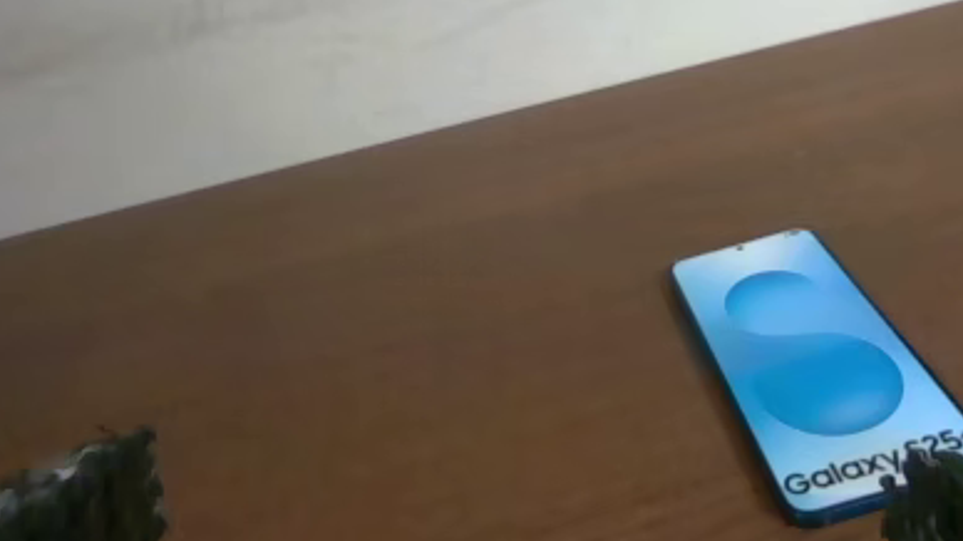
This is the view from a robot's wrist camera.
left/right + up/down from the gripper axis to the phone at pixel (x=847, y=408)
Go 11.6 cm right and 13.2 cm down.
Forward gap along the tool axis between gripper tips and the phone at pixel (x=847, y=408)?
Approximately 16.9 cm.
